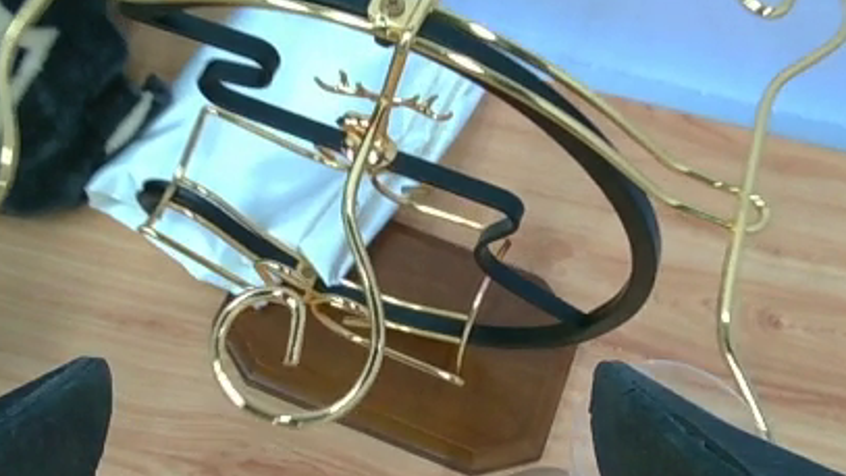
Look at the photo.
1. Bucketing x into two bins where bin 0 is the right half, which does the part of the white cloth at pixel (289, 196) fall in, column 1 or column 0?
Column 1
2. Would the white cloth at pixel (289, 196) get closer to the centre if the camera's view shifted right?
No
